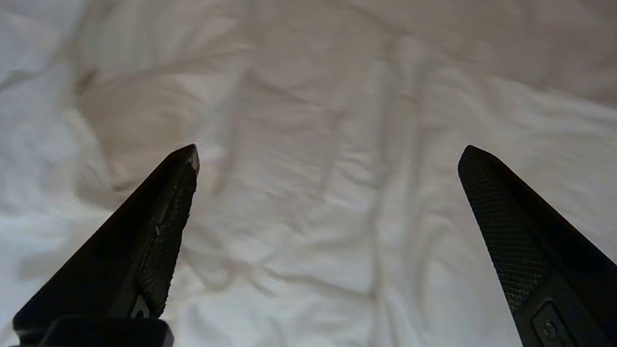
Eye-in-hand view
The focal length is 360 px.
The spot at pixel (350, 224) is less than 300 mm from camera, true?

No.

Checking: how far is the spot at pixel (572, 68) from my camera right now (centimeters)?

Its depth is about 91.5 cm.

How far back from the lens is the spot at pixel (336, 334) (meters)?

I'd say 0.426 m.

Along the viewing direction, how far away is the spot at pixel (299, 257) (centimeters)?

44.6 cm or so.

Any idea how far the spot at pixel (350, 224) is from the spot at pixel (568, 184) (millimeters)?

Approximately 411 mm.

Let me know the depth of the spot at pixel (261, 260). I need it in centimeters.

Somewhere near 42.7 cm.

